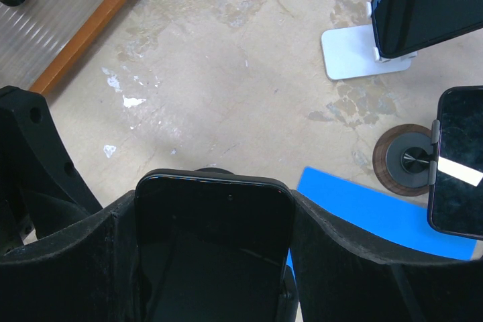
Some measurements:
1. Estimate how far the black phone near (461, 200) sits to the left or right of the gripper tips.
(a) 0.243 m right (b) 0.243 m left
(a)
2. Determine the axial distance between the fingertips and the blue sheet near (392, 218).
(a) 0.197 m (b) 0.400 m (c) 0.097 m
(c)
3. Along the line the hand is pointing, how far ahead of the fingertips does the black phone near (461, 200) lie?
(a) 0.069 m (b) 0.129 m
(a)
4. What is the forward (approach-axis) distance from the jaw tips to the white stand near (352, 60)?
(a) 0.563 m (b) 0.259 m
(b)
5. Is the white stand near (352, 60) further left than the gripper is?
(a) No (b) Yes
(a)
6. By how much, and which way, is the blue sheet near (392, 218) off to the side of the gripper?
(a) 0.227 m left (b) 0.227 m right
(b)
